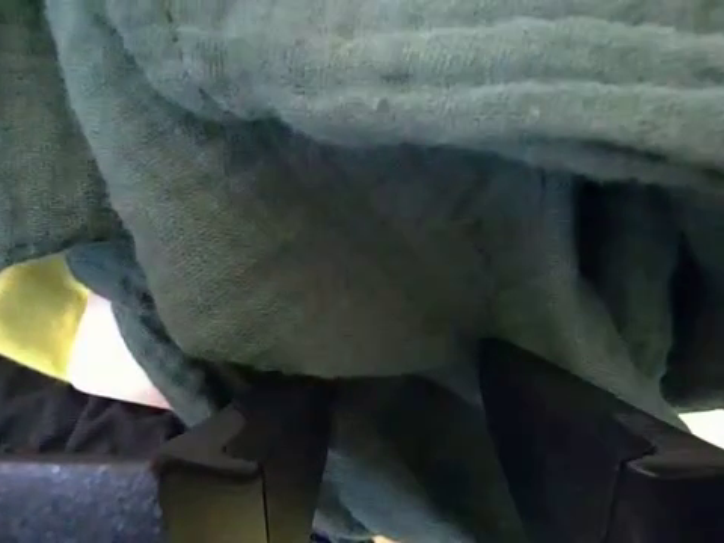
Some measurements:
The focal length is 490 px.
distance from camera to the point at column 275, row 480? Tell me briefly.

From the viewpoint of this photo, the point at column 275, row 480 is 6.3 cm away.

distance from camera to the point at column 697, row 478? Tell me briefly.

From the viewpoint of this photo, the point at column 697, row 478 is 4.6 cm away.

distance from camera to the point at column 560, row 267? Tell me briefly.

From the viewpoint of this photo, the point at column 560, row 267 is 8.9 cm away.

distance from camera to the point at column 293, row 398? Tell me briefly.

From the viewpoint of this photo, the point at column 293, row 398 is 7.5 cm away.

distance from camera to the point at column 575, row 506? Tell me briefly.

From the viewpoint of this photo, the point at column 575, row 506 is 6.7 cm away.

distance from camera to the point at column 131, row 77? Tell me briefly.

From the viewpoint of this photo, the point at column 131, row 77 is 7.5 cm away.

